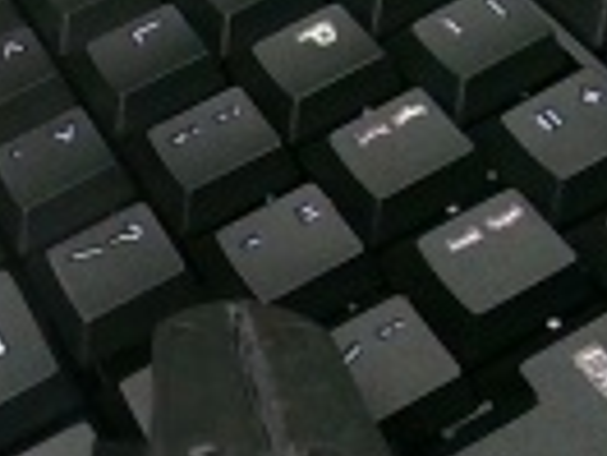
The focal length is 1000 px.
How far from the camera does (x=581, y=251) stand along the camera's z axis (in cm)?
12.4

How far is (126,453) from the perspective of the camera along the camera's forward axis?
0.272 feet

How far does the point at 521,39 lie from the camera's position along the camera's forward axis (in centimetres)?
13.8

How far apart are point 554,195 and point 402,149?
0.73 inches

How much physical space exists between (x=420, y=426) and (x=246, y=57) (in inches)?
2.27

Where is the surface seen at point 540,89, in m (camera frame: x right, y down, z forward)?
(0.030, -0.018, 0.138)

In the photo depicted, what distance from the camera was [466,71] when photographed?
135 mm

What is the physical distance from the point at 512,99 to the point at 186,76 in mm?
43

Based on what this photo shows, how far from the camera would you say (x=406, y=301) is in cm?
11.8

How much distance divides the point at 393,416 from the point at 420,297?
0.67 inches

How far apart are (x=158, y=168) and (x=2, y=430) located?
40 millimetres

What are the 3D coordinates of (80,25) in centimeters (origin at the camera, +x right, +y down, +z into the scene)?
(-3.3, -3.0, 14.6)

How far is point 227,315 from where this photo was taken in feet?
0.300

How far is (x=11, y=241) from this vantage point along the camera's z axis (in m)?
0.129

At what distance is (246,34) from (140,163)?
0.082 feet

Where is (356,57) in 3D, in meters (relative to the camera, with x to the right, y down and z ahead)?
(0.006, -0.022, 0.138)

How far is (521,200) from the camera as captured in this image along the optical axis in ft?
0.406

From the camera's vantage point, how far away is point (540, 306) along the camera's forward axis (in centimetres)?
11.9
